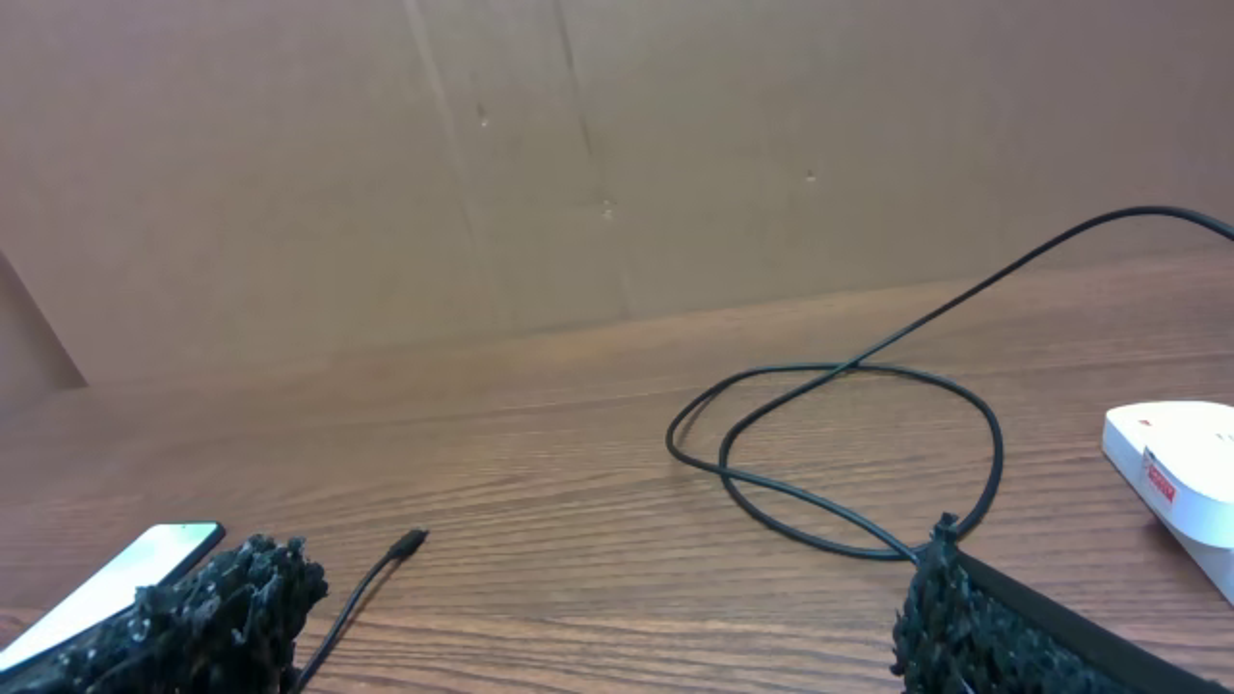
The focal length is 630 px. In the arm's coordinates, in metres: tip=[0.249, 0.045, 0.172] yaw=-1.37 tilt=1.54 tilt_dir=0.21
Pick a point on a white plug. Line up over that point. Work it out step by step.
White plug: at (1167, 440)
Spot straight below the gripper: below the picture
Error right in the picture ~ 0.223 m
Error up in the picture ~ 0.163 m
Picture right, in the arm's axes = (cos(yaw), sin(yaw)) = (cos(-1.37), sin(-1.37)) = (0.199, -0.980)
Picture up, in the arm's axes = (-sin(yaw), cos(yaw)) = (0.980, 0.199)
Move = error right * picture right + error up * picture up = 0.223 * (0.199, -0.980) + 0.163 * (0.980, 0.199) = (0.204, -0.186) m
New position = tip + move = (0.249, 0.045) + (0.204, -0.186) = (0.453, -0.141) m
Length of the move = sqrt(0.204**2 + (-0.186)**2) = 0.276 m
Already lined up (within 0.02 m)? 0.276 >= 0.02, so no
